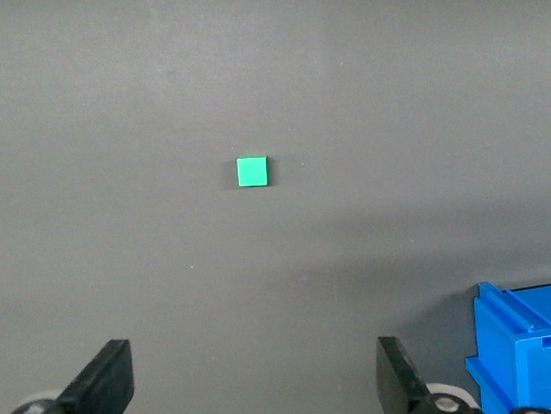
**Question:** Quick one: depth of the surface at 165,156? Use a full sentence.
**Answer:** The z-distance from the camera to the surface at 165,156 is 56.4 cm.

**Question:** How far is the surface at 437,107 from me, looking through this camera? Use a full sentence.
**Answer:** By my estimate, the surface at 437,107 is 54.3 cm from the camera.

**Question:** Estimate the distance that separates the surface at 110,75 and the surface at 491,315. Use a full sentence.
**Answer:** A string stretched from the surface at 110,75 to the surface at 491,315 would measure 58.1 cm.

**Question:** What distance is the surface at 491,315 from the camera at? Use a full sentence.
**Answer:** The z-distance from the camera to the surface at 491,315 is 53.2 cm.

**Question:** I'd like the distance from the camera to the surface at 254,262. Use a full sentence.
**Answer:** The distance between the camera and the surface at 254,262 comes out to 59.0 cm.

